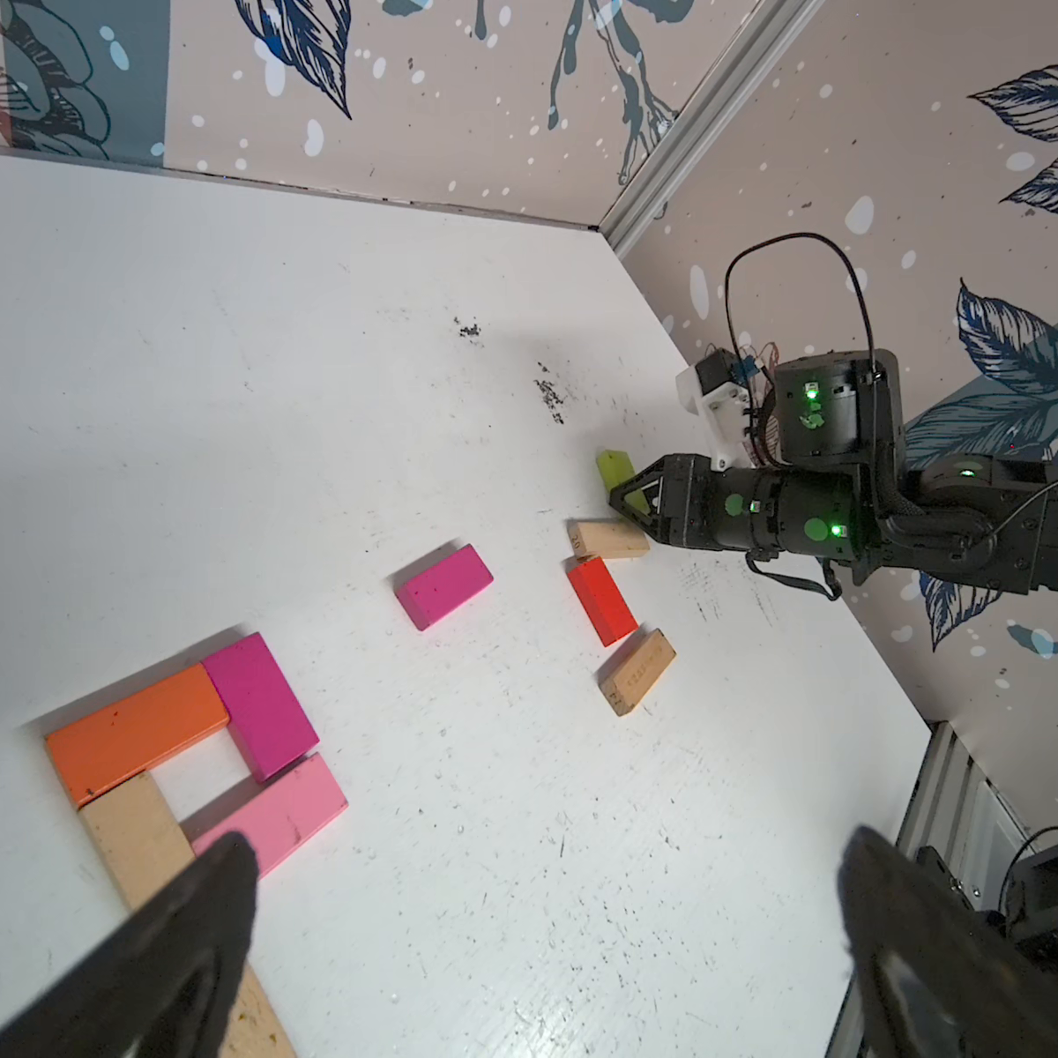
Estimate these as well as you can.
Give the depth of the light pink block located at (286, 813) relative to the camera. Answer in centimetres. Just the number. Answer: 26.6
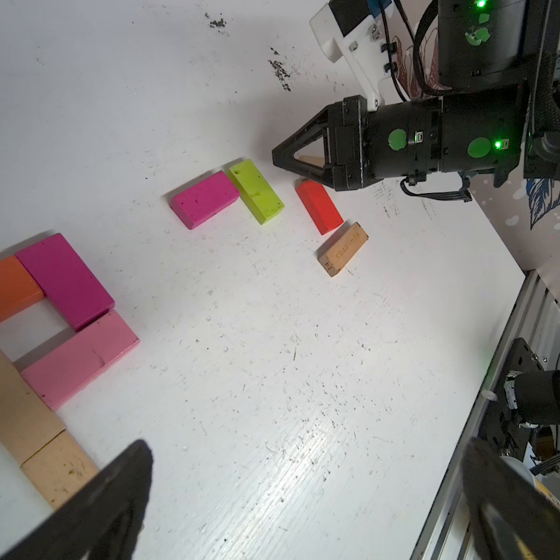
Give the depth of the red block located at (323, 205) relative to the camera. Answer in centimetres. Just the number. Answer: 36.8
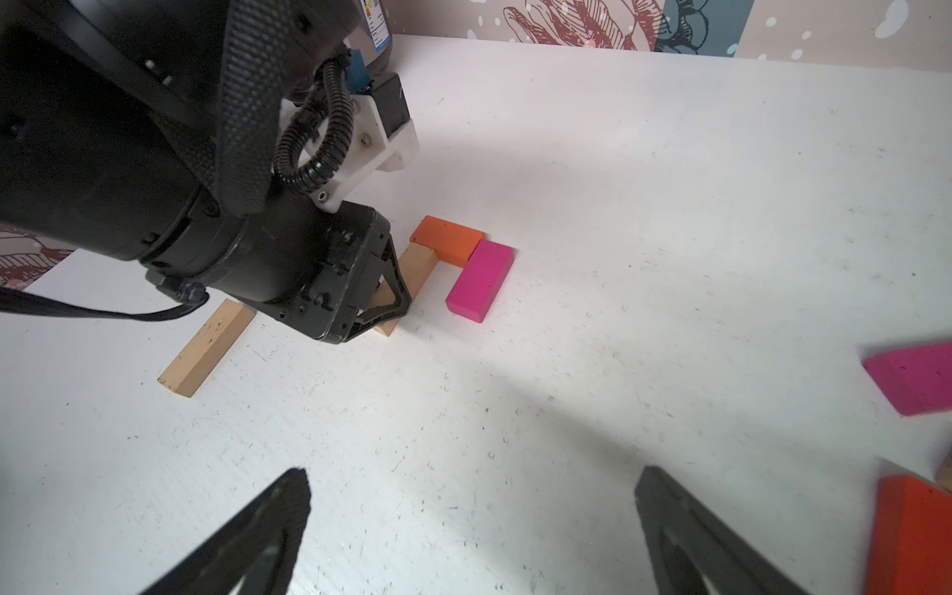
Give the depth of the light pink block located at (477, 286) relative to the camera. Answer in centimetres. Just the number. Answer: 24.8
